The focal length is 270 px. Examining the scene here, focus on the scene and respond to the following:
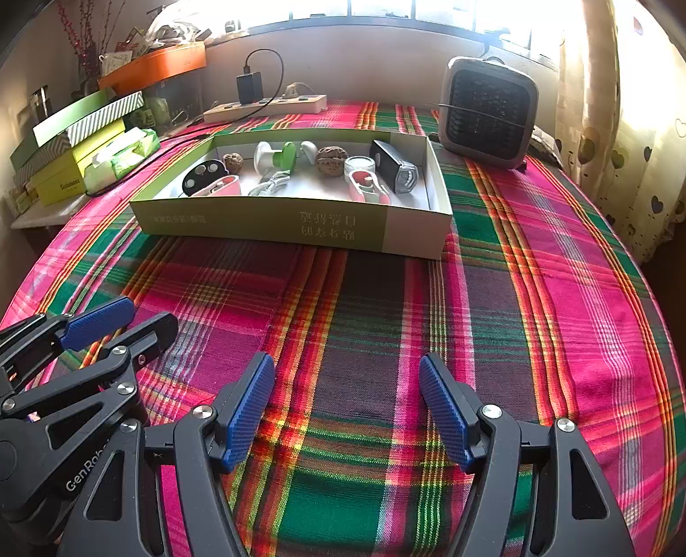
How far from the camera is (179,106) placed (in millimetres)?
473

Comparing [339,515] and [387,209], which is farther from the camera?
[387,209]

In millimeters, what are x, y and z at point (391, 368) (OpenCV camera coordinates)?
(22, 42, 121)

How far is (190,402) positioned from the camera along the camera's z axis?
0.349 ft

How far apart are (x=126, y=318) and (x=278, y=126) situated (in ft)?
1.16

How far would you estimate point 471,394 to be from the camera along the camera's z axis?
81 mm

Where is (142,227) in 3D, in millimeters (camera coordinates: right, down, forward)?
(-169, -45, 184)

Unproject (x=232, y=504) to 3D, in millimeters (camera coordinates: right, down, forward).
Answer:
(-45, 91, 76)

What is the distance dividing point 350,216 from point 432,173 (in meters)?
0.10

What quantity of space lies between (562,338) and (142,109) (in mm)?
788

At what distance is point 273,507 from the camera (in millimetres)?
76

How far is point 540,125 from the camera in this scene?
0.45m

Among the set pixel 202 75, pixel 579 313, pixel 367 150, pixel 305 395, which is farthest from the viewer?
pixel 202 75

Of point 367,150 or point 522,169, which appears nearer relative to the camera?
point 367,150

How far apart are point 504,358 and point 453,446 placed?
0.237 ft

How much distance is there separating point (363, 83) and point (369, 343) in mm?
593

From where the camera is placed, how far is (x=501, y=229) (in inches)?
7.60

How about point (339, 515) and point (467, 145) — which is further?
point (467, 145)

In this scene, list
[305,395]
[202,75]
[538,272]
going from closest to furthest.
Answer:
1. [305,395]
2. [538,272]
3. [202,75]

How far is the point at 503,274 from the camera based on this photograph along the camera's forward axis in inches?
6.32

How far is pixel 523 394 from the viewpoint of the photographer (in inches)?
4.18

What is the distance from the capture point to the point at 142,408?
2.64 inches

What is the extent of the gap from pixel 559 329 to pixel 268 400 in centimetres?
17.1
